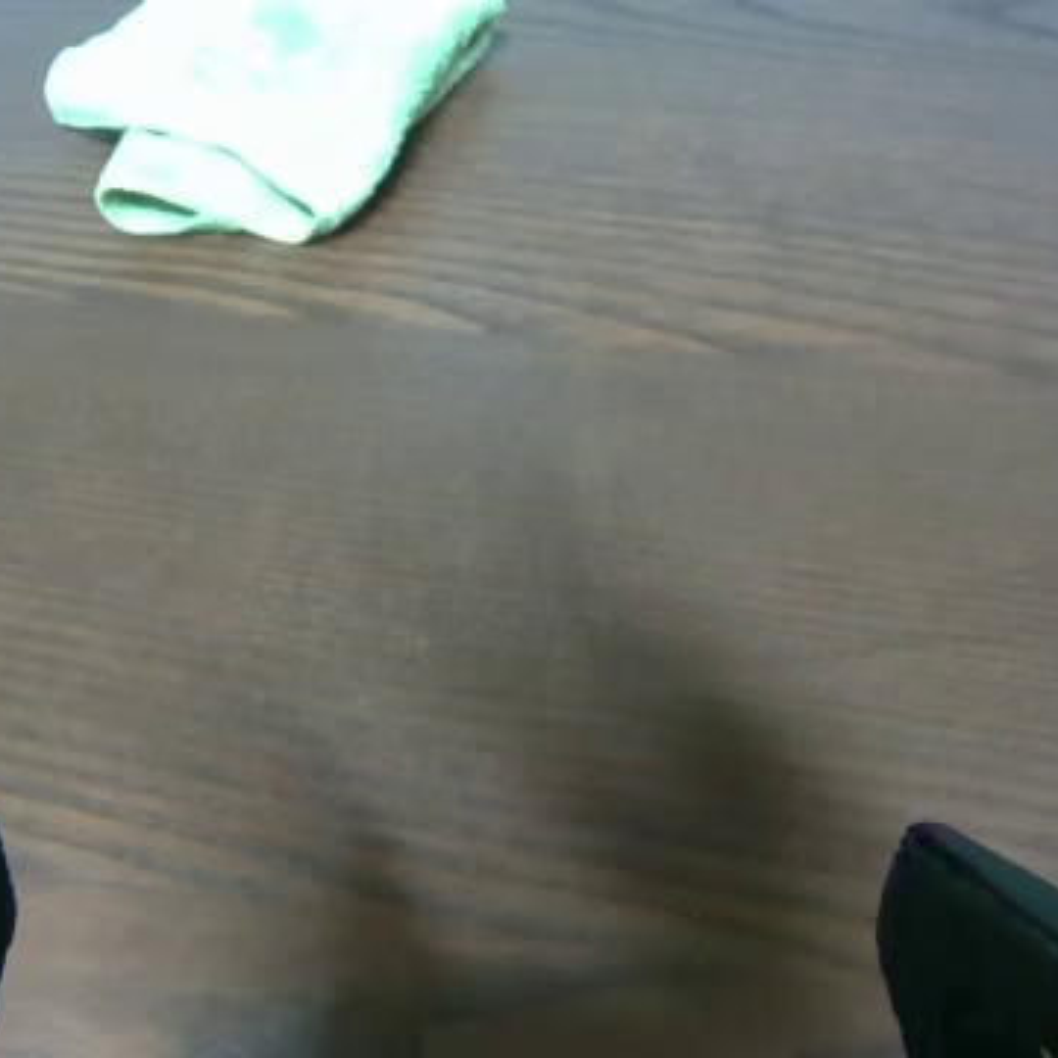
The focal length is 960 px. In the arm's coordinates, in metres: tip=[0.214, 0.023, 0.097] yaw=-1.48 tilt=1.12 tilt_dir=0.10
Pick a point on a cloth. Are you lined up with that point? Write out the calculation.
Cloth: at (268, 92)
Spot straight below the gripper: (433, 1055)
Error right in the picture ≈ -0.062 m
Error up in the picture ≈ 0.298 m
Picture right, in the arm's axes = (cos(yaw), sin(yaw)) = (cos(-1.48), sin(-1.48)) = (0.091, -0.996)
Picture up, in the arm's axes = (-sin(yaw), cos(yaw)) = (0.996, 0.091)
Move = error right × picture right + error up × picture up = -0.062 × (0.091, -0.996) + 0.298 × (0.996, 0.091) = (0.291, 0.089) m
Goal = tip + move = (0.214, 0.023) + (0.291, 0.089) = (0.505, 0.112) m
Distance to move = √(0.291² + 0.089²) = 0.304 m
Lined up (within 0.02 m)? 0.304 ≥ 0.02, so no
